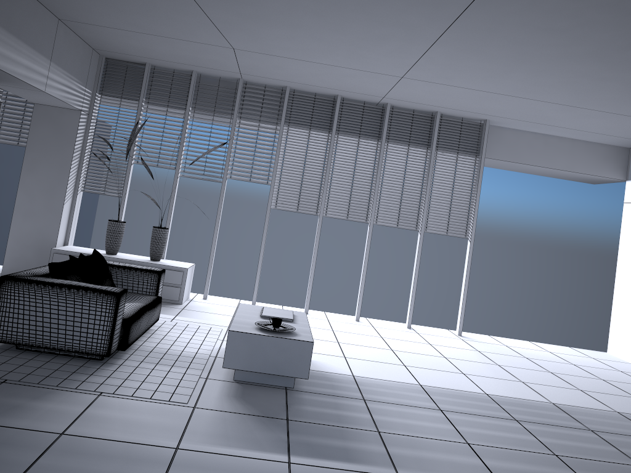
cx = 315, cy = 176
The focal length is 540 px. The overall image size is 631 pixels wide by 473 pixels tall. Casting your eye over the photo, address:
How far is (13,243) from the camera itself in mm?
6919

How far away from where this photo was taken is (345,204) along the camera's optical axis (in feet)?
25.0

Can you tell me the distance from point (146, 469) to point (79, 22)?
4980 mm

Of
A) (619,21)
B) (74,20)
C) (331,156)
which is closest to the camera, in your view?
(619,21)

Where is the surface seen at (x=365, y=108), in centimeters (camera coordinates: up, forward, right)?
(96, 772, 71)

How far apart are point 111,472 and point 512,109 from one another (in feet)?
19.9

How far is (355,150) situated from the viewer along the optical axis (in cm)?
770

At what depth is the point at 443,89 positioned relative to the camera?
21.3ft

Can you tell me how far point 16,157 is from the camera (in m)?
14.6

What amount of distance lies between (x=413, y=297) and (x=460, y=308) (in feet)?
2.30

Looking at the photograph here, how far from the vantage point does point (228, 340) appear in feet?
13.3

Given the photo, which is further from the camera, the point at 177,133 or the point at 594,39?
the point at 177,133

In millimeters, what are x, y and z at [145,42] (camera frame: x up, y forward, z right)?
(1587, 6431, -2010)

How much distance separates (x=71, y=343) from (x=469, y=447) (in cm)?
287

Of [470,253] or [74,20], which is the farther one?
[470,253]

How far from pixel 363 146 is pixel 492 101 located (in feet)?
6.13

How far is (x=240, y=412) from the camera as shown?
3.51 m

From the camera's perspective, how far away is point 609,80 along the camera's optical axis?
17.3 ft

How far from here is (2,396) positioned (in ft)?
10.5

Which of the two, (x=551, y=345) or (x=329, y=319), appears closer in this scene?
(x=329, y=319)

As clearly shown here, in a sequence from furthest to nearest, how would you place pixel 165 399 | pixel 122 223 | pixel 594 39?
pixel 122 223, pixel 594 39, pixel 165 399

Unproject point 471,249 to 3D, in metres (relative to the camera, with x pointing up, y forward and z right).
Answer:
(-1.03, 7.59, 2.17)

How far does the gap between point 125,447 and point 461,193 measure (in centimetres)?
593
